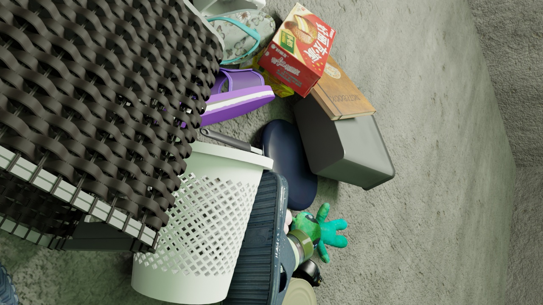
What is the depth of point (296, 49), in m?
0.766
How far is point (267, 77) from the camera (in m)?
0.785
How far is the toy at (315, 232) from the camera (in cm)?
85.7
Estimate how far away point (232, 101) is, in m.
0.595
